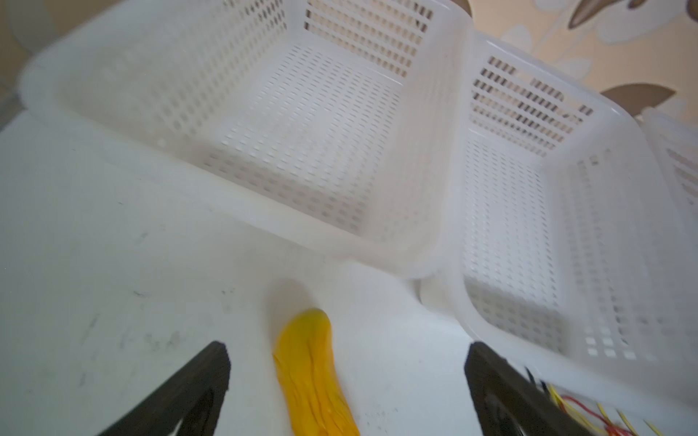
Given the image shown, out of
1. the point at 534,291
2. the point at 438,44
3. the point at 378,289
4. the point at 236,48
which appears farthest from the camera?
the point at 438,44

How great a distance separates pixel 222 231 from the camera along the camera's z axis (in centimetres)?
22.7

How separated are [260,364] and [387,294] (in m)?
0.126

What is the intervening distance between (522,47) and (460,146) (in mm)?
307

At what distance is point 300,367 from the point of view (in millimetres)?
161

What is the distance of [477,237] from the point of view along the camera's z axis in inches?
11.78

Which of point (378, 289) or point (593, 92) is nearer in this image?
point (378, 289)

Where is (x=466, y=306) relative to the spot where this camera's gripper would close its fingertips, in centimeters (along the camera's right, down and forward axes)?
(7.0, -0.2, 4.9)

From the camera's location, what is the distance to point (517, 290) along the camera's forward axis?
11.13 inches

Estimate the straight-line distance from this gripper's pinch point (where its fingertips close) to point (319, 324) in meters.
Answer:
0.092

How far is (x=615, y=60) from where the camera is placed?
356mm

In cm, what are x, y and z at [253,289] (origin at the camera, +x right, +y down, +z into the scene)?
(-8.3, 5.9, 21.4)

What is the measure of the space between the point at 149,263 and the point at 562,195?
0.503 meters

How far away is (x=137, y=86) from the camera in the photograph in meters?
0.180

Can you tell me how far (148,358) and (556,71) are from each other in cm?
51.8

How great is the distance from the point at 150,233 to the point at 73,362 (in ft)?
0.304

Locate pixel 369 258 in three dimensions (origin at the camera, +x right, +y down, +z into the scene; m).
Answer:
(0.012, 0.022, 0.138)

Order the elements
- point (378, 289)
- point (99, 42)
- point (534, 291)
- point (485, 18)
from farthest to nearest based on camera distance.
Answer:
point (485, 18) → point (534, 291) → point (378, 289) → point (99, 42)

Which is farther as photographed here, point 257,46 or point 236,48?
point 257,46

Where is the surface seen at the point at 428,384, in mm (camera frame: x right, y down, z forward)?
(73, 142, 221)

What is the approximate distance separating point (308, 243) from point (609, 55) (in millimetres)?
513

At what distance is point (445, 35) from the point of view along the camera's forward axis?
0.308 metres

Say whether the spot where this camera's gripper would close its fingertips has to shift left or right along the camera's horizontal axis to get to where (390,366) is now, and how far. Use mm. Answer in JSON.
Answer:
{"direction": "right", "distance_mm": 39}

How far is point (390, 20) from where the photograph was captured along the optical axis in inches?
12.72

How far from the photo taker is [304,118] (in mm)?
298

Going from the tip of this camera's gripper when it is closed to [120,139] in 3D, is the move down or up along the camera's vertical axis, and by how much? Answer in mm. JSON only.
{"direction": "up", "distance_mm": 89}

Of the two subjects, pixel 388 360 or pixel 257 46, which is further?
pixel 257 46
